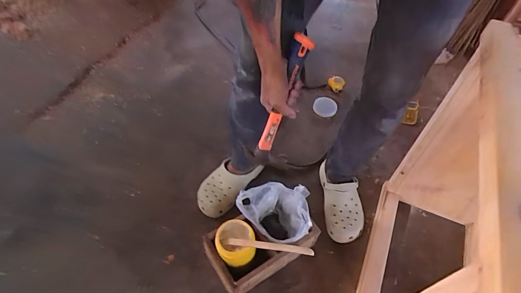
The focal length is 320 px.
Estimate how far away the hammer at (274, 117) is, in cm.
68.4
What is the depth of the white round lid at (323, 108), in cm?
125.8
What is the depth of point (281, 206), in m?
0.791
